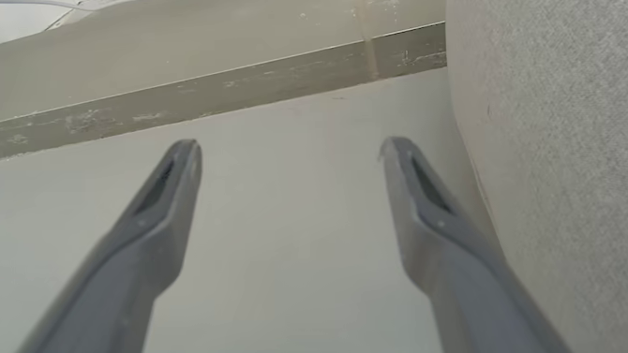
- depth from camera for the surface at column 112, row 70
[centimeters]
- Close to 65.7cm.
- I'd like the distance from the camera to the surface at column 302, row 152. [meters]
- Looks like 0.572m.
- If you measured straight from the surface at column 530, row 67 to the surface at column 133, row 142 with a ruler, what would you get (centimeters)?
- I'd say 57.0cm.
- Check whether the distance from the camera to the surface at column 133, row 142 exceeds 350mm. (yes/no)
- Yes
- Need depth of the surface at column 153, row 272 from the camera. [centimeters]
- 7.9cm or so.
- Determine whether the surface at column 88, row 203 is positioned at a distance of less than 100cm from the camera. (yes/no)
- Yes
